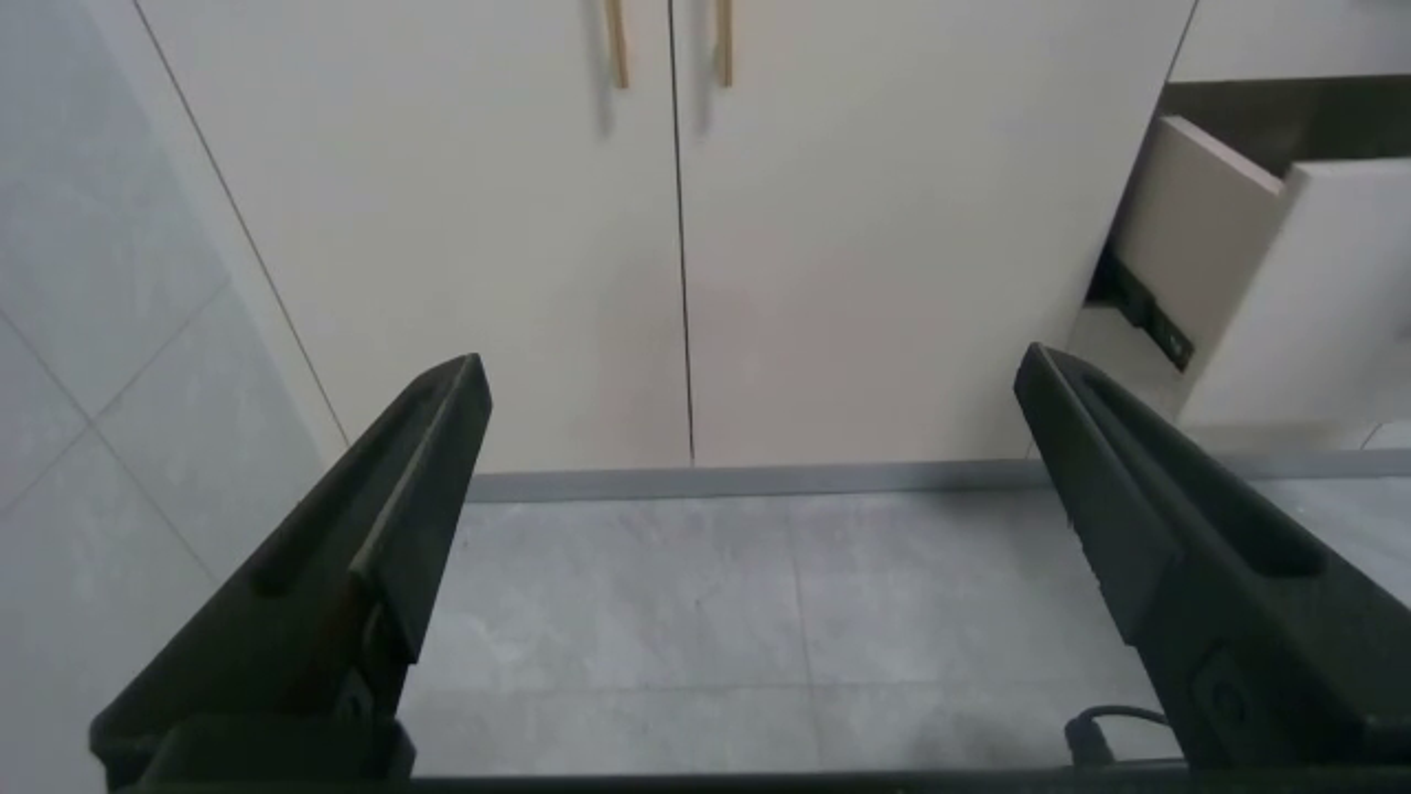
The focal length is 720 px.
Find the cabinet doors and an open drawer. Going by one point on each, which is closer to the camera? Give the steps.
Cabinet doors: pixel (662, 199), depth ≈ 66.6 cm
Open drawer: pixel (1235, 243), depth ≈ 55.8 cm
Compare the depths: 55.8 < 66.6
Answer: open drawer
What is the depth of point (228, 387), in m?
0.678
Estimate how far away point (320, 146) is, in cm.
61.4
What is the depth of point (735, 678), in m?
0.827
